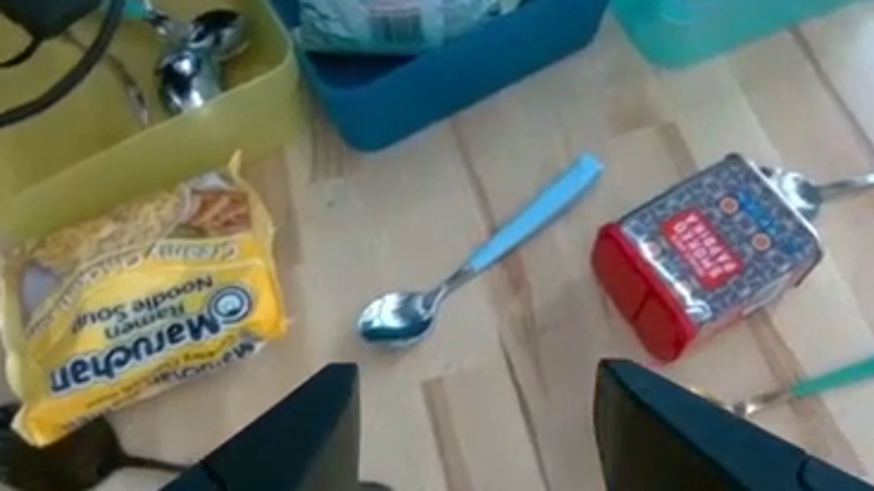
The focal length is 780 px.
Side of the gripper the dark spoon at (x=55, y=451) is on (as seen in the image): left
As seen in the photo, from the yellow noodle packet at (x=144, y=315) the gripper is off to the right.
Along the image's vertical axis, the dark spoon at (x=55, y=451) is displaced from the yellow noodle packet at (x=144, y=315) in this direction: down.
